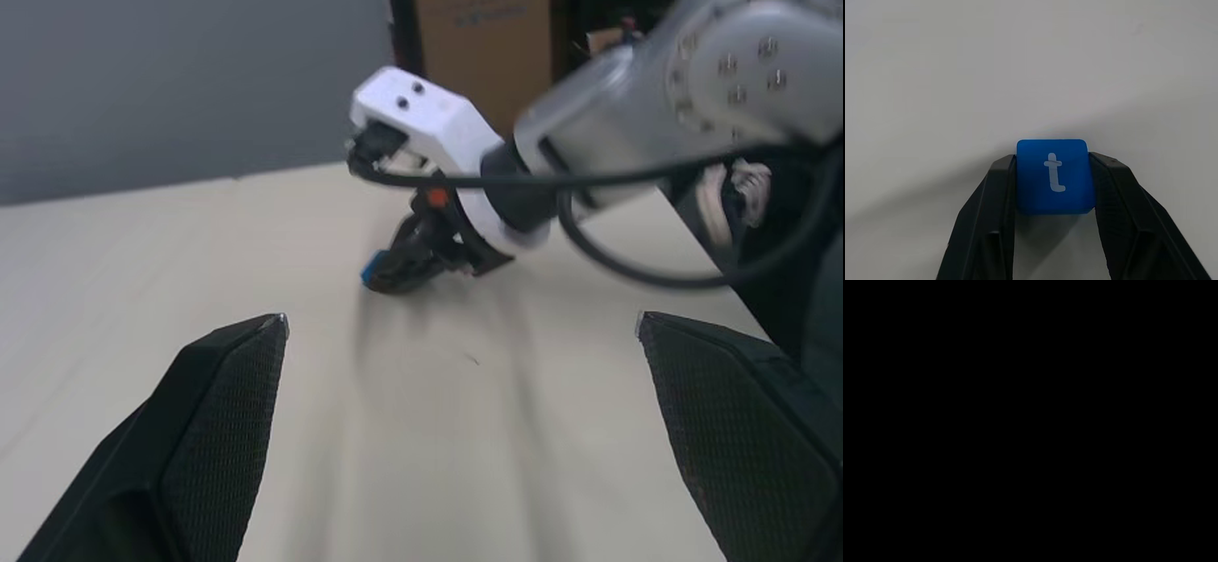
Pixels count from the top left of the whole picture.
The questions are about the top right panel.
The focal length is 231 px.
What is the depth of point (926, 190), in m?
0.101
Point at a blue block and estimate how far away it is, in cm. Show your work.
Location: (1052, 175)
Opposite edges: (1054, 140), (1056, 213)
Size in pixels = sqrt((1056 - 1054)^2 + (213 - 140)^2) = 73 px
Physical size ≈ 3.0 cm
Distance = focal length * physical size / size in pixels = 231 * 3.0 / 73 = 9.5 cm
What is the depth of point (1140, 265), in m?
0.063
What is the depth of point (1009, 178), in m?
0.074
